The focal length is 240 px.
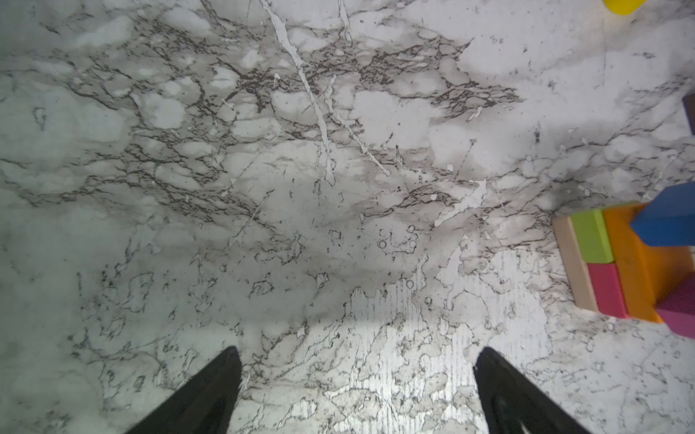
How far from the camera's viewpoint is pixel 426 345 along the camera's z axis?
6.27 inches

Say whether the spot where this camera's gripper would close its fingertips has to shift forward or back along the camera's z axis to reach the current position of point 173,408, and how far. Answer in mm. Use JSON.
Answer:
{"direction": "back", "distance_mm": 31}

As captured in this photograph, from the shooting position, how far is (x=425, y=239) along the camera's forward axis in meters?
0.167

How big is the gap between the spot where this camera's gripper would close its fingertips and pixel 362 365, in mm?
71

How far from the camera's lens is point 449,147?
0.175 metres

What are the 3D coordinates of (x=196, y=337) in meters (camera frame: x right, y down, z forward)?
(-0.103, 0.068, 0.154)

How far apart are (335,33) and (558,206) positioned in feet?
0.659

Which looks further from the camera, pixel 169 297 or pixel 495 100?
pixel 495 100

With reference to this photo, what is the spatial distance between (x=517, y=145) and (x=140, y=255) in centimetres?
26.9

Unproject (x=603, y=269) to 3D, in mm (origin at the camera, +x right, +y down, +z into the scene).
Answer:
(146, 26, 144)

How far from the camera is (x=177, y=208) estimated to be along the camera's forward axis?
0.531 ft

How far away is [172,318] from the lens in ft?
0.507

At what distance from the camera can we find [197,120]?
16.9cm

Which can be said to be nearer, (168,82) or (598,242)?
(598,242)

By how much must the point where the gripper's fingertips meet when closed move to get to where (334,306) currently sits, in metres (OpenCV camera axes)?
(-0.015, 0.001, 0.065)

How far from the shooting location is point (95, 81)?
0.169 metres

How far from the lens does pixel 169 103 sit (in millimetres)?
169

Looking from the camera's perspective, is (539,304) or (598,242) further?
(539,304)

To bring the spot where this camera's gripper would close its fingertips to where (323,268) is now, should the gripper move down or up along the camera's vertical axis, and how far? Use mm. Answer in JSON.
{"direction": "up", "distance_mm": 22}

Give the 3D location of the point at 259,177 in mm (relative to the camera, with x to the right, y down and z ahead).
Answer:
(-68, -29, 167)

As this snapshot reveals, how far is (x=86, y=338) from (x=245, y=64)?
0.196 meters

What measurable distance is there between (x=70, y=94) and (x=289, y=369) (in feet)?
0.752

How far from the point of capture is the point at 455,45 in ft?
0.604

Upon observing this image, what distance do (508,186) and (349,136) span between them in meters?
0.118

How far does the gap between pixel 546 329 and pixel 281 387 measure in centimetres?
17.8
